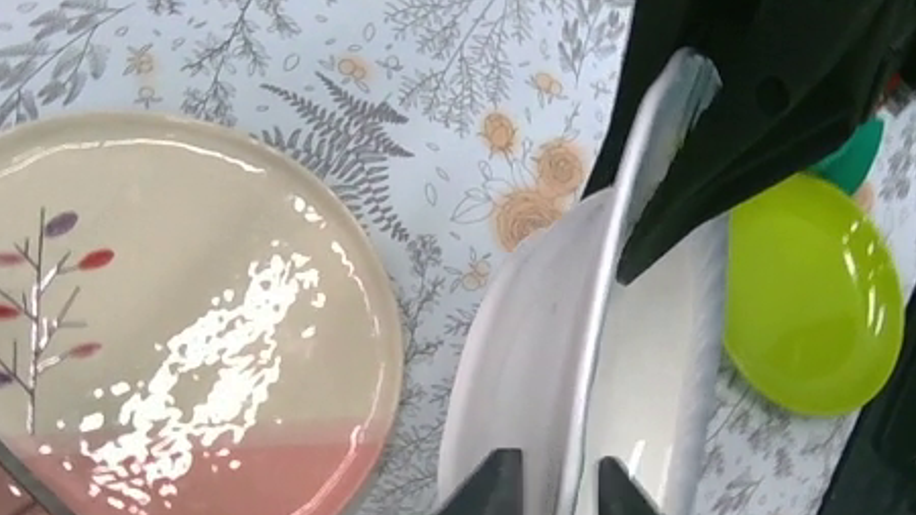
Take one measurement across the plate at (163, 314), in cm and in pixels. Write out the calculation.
Real size ≈ 16.8 cm
Edge pixels: (22, 457), (306, 174)
Apparent size = √((306 - 22)² + (457 - 174)²) = 401 px
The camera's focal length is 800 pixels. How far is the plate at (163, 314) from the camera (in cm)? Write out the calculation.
Distance = focal length × real size / apparent size = 800 × 16.8 / 401 = 33.5 cm
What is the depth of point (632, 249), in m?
0.227
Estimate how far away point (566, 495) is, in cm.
11.7
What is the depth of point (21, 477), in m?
0.304
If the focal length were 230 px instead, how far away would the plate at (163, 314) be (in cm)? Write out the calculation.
Distance = focal length × real size / apparent size = 230 × 16.8 / 401 = 9.6 cm
